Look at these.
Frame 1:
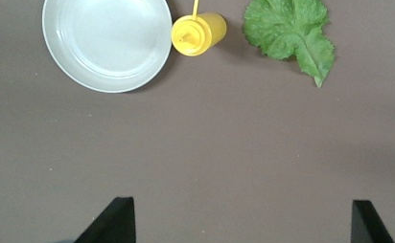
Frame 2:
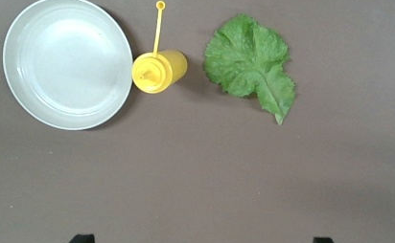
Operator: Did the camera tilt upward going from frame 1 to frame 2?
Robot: yes
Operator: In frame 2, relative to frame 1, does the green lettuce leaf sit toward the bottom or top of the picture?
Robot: bottom
